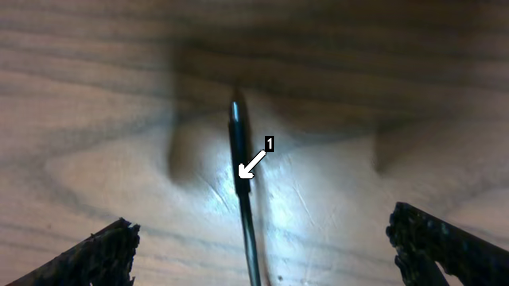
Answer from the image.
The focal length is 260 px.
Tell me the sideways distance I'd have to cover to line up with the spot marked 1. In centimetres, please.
Maybe 0.5 cm to the left.
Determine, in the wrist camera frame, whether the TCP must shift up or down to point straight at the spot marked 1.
Up, in its own frame.
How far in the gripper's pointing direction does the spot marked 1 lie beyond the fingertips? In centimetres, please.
2.5 cm.
